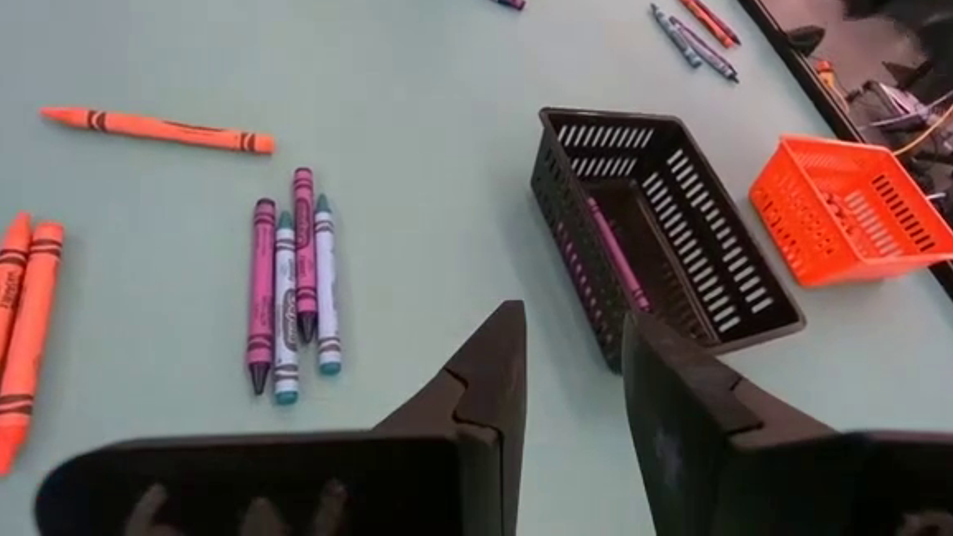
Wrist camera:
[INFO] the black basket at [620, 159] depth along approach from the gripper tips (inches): 9.7
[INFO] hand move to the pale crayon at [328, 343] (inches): left by 3.7, down by 2.4 and forward by 3.6
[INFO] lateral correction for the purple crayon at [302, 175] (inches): left by 4.8
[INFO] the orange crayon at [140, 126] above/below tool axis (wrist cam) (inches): up by 0.8
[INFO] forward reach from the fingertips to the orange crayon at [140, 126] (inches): 5.7
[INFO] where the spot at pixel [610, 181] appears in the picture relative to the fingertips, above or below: above
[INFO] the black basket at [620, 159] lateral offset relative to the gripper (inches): right by 1.8
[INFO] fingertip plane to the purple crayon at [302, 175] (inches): 6.2
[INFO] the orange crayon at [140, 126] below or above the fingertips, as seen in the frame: above
